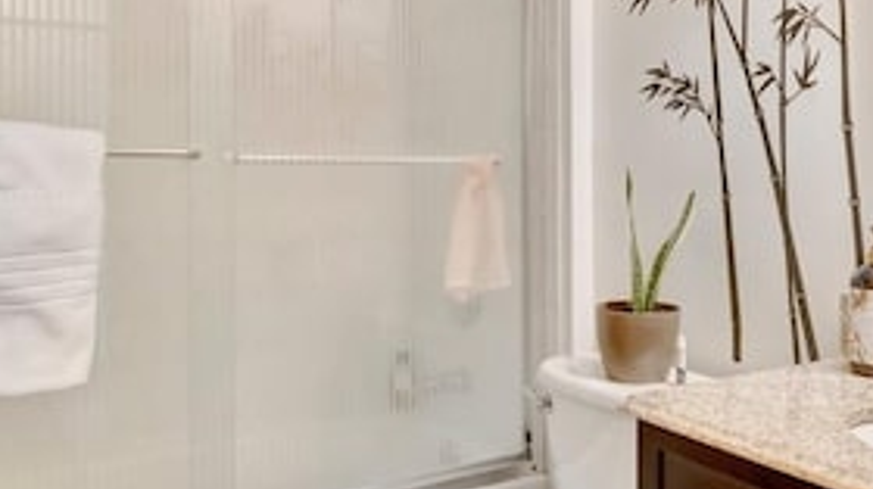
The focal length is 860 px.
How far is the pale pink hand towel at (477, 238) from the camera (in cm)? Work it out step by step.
Endpoints: (477, 159), (477, 297)
Actual size ≈ 33.5 cm
Apparent size = 297 - 159 = 138 px
Distance from the camera = focal length · actual size / apparent size = 860 · 33.5 / 138 = 208.8 cm
